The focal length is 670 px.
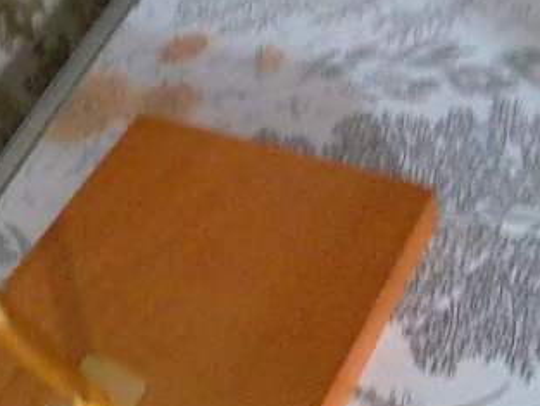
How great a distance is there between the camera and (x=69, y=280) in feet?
0.714

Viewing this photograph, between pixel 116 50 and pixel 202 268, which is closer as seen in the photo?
pixel 202 268

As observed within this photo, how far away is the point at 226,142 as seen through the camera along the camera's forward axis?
0.242 metres

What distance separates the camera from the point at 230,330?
7.61 inches

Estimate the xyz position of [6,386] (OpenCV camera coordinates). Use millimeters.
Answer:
(-81, 56, 198)

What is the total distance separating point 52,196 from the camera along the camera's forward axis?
272 mm

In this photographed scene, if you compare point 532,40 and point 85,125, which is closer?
point 532,40

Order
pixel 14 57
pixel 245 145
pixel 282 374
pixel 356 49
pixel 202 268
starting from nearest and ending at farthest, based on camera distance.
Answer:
pixel 282 374 → pixel 202 268 → pixel 245 145 → pixel 356 49 → pixel 14 57

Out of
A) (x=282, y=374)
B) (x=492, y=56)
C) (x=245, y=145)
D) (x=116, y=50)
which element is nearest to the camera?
(x=282, y=374)

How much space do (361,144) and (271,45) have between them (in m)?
0.076

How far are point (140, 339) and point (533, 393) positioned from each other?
11.0 centimetres

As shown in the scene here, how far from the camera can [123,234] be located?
22.6 centimetres

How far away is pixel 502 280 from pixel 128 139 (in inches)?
5.57

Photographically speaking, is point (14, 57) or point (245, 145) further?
point (14, 57)

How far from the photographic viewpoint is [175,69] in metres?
0.306

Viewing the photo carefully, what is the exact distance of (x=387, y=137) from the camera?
250mm

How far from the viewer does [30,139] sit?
329 mm

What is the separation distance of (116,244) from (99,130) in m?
0.086

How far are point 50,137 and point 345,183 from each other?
149mm

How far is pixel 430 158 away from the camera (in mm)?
239

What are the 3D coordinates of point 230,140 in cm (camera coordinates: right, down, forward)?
(-1.5, -2.2, 24.2)

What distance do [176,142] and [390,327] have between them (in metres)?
0.103

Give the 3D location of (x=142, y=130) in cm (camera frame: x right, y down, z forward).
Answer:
(-4.9, -2.8, 25.6)
